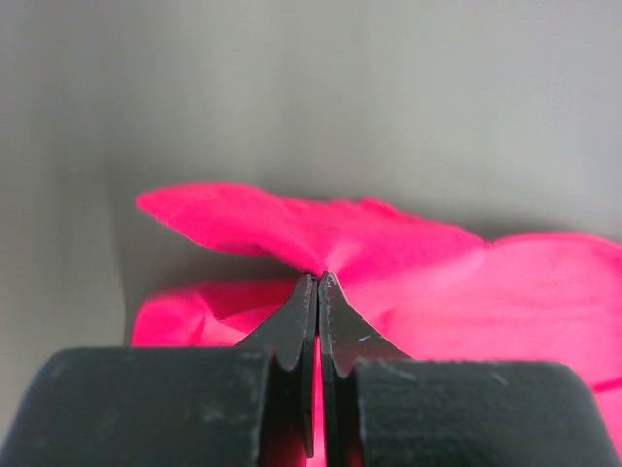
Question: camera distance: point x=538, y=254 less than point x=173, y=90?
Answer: no

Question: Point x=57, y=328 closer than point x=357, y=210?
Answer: yes

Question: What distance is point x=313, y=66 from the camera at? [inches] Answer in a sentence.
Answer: From the look of it, point x=313, y=66 is 11.0 inches from the camera.

